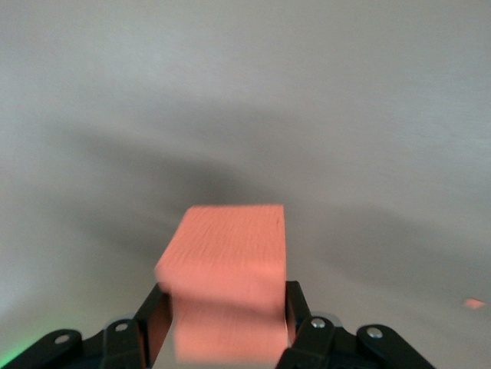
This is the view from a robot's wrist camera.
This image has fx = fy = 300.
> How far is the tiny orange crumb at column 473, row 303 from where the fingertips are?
28.5 cm, roughly.
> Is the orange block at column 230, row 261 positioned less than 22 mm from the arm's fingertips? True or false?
false
